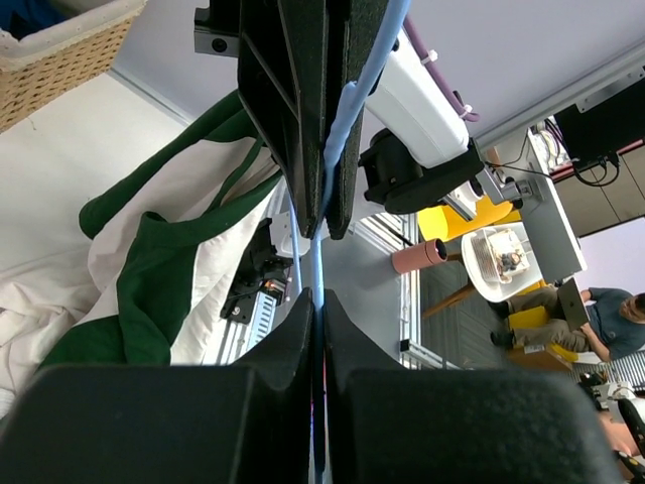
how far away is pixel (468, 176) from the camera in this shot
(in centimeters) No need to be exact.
43 centimeters
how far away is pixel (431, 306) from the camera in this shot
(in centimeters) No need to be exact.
257 centimeters
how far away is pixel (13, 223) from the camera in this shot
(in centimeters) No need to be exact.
50 centimeters
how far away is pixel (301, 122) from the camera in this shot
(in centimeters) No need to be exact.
12 centimeters
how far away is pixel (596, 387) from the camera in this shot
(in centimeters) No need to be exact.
89 centimeters
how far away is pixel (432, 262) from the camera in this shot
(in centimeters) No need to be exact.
100 centimeters
